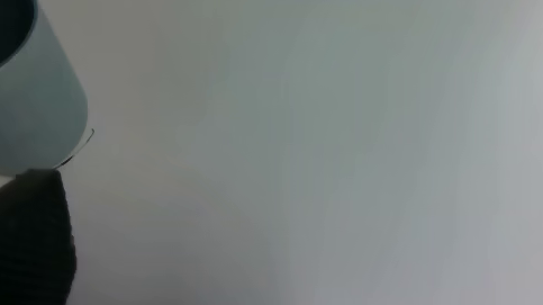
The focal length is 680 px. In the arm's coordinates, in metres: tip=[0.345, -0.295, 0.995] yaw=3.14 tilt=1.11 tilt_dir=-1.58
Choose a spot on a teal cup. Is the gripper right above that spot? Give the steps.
Teal cup: pixel (19, 88)
Where the gripper would land: below the image
Error right in the image ≈ -0.113 m
Error up in the image ≈ 0.102 m
Image right, in the arm's axes = (cos(yaw), sin(yaw)) = (cos(3.14), sin(3.14)) = (-1.000, 0.002)
Image up, in the arm's axes = (-sin(yaw), cos(yaw)) = (-0.002, -1.000)
Move = error right × image right + error up × image up = -0.113 × (-1.000, 0.002) + 0.102 × (-0.002, -1.000) = (0.113, -0.102) m
New position = tip + move = (0.345, -0.295) + (0.113, -0.102) = (0.458, -0.397) m
Distance to move = √(0.113² + (-0.102)²) = 0.152 m
Lined up (within 0.02 m)? 0.152 ≥ 0.02, so no
